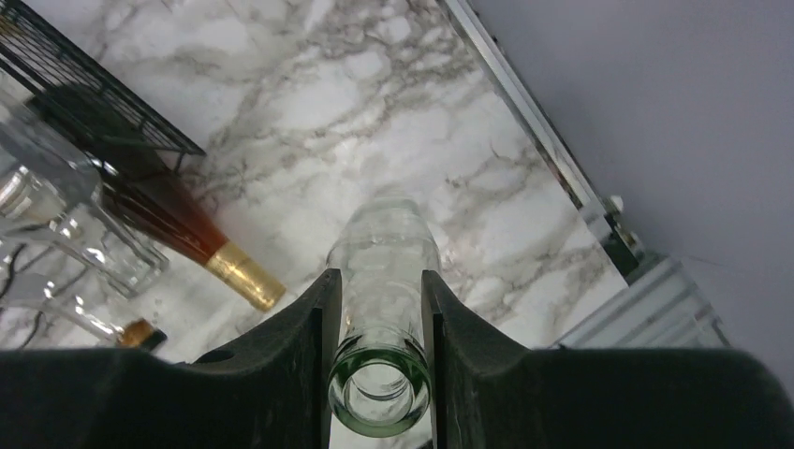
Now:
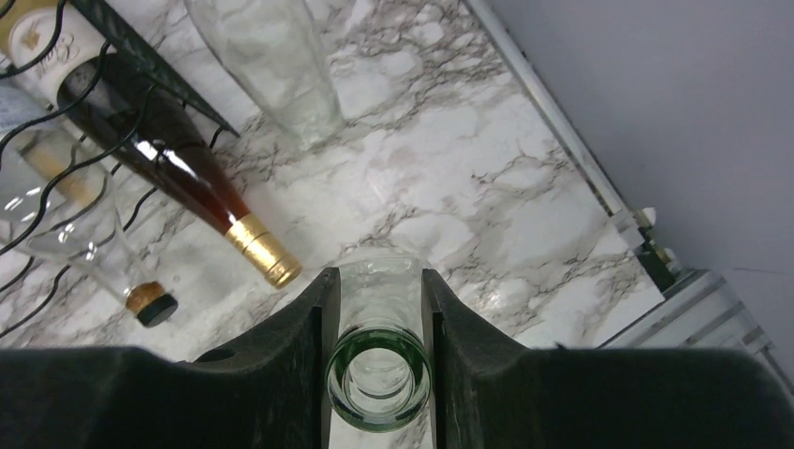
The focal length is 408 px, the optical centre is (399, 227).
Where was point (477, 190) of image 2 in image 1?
[452, 194]
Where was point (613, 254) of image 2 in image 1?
[582, 248]
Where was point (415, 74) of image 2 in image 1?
[383, 76]
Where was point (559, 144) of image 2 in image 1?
[531, 141]
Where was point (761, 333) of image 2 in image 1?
[711, 309]
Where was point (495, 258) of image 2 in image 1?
[471, 259]
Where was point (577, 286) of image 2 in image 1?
[548, 280]
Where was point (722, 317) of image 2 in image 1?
[678, 297]
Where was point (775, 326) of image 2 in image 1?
[723, 306]
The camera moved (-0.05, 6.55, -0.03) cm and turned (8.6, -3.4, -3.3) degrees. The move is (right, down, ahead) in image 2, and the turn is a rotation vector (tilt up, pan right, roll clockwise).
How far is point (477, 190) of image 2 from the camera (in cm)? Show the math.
In image 1: (452, 194)
Lens distortion: small
Without the rotation = (452, 194) rotated by (-8.6, 3.4, 3.3) degrees = (477, 259)
Parallax in y = 259 − 190 = 69 px
Pixels from centre = 259 − 227 = 32 px
Depth = (focal length × move down − pixels from centre × move ahead) ÷ parallax = (408 × 6.55 − 32 × (-0.03)) ÷ 69 = (2672.4 − (-0.96)) ÷ 69 = 2673.36 ÷ 69 = 38.7 cm
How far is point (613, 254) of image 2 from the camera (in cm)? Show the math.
In image 1: (582, 248)
Lens distortion: small
Without the rotation = (582, 248) rotated by (-8.6, 3.4, 3.3) degrees = (613, 324)
Parallax in y = 324 − 254 = 70 px
Pixels from centre = 324 − 227 = 97 px
Depth = (focal length × move down − pixels from centre × move ahead) ÷ parallax = (408 × 6.55 − 97 × (-0.03)) ÷ 70 = (2672.4 − (-2.91)) ÷ 70 = 2675.31 ÷ 70 = 38.2 cm
